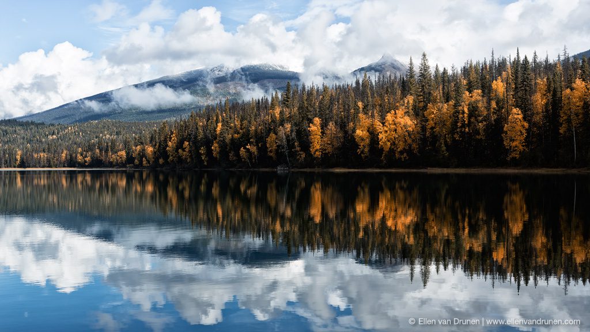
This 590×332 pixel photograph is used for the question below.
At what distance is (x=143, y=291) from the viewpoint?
16.8 m

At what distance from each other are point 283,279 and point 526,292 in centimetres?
842

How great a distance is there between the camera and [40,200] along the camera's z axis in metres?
54.2

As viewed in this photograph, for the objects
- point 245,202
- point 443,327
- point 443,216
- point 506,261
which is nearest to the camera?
point 443,327

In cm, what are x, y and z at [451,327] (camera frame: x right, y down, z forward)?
(429, 442, 1306)

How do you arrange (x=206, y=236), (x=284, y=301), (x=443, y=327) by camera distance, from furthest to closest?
(x=206, y=236) > (x=284, y=301) > (x=443, y=327)

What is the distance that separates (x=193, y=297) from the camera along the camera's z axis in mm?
15836

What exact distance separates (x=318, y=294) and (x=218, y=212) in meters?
23.9

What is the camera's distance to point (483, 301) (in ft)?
48.9

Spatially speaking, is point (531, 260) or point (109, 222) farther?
point (109, 222)

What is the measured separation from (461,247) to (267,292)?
35.2ft

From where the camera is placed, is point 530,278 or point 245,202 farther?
point 245,202

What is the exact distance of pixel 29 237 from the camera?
2853 cm

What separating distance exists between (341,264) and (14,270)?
1394cm

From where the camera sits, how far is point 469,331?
12719 mm

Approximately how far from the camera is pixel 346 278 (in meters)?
17.8

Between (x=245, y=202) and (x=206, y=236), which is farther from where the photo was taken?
(x=245, y=202)

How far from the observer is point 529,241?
23484 mm

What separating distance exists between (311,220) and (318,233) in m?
5.24

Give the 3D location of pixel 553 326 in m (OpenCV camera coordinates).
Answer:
(7.08, 4.38, 13.00)

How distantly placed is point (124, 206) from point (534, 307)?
4075cm

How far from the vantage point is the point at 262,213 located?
3759cm

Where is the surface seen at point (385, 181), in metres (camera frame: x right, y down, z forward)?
(14.11, 2.48, 74.44)
